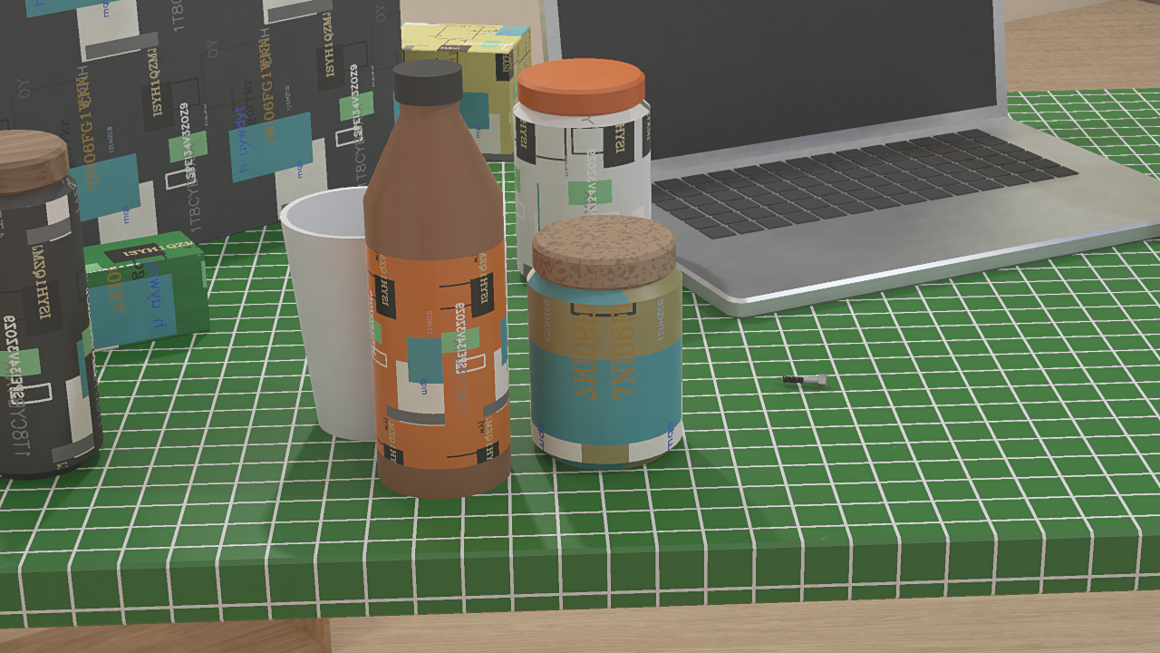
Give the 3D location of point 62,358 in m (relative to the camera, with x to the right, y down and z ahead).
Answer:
(-0.237, 0.015, 1.004)

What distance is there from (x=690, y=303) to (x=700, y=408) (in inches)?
5.71

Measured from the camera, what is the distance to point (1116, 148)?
1.48 metres

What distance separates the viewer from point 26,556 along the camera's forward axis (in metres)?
0.95

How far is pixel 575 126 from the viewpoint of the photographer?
1.20 metres

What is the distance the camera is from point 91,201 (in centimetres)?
126.9

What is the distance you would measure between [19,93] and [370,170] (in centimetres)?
25.4

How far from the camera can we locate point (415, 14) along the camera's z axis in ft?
14.47

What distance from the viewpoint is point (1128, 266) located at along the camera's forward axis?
1.26 metres

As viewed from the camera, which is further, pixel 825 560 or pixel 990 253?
pixel 990 253

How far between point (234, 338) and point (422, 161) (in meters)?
0.27

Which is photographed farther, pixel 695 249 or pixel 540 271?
pixel 695 249

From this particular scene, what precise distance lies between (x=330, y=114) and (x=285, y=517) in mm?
442

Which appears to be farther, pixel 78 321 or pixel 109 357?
pixel 109 357

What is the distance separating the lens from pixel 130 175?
4.206 ft

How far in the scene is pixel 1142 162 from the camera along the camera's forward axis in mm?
1447

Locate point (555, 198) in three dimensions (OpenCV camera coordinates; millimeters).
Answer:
(-13, -71, 1214)

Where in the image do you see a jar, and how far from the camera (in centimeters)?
[579,145], 120.0 centimeters
